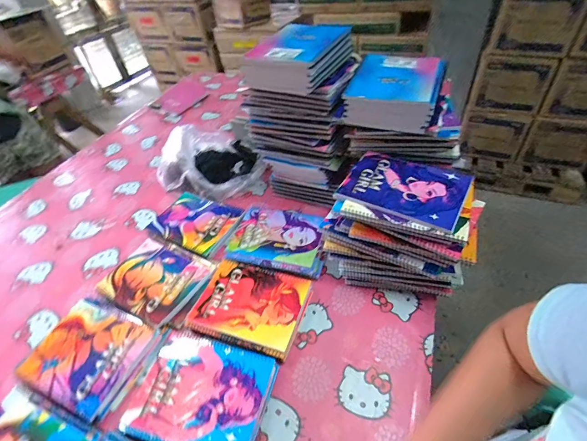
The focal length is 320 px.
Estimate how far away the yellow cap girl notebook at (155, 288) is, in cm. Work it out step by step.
Endpoints: (96, 288), (215, 265)
True size ≈ 25.5 cm
Apparent size = sqrt((215 - 96)^2 + (288 - 265)^2) = 121 px
Distance from the camera = focal length * true size / apparent size = 320 * 25.5 / 121 = 67.4 cm
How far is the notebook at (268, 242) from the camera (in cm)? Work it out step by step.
Endpoints: (228, 242), (323, 264)
True size ≈ 22.0 cm
Apparent size = sqrt((323 - 228)^2 + (264 - 242)^2) = 98 px
Distance from the camera = focal length * true size / apparent size = 320 * 22.0 / 98 = 71.8 cm
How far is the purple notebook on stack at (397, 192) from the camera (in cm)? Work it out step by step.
Endpoints: (350, 171), (466, 207)
True size ≈ 21.8 cm
Apparent size = sqrt((466 - 350)^2 + (207 - 171)^2) = 121 px
Distance from the camera = focal length * true size / apparent size = 320 * 21.8 / 121 = 57.7 cm
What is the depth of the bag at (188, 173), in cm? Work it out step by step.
Endpoints: (161, 149), (263, 173)
True size ≈ 29.2 cm
Apparent size = sqrt((263 - 161)^2 + (173 - 149)^2) = 105 px
Distance from the camera = focal length * true size / apparent size = 320 * 29.2 / 105 = 89.0 cm
